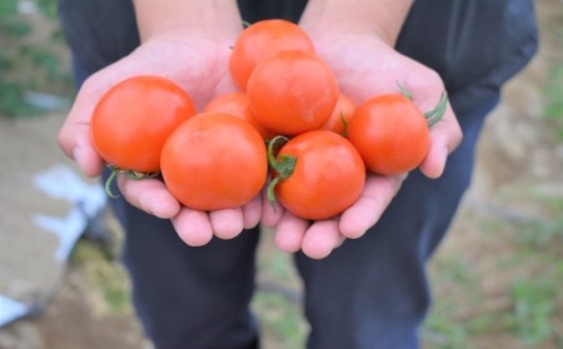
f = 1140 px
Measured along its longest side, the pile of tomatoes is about 20.3 centimetres.
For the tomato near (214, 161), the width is 6.1 centimetres.
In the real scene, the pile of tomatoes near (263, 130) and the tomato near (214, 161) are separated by 6.5 centimetres, point to point.
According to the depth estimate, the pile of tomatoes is 71.8 centimetres from the camera.
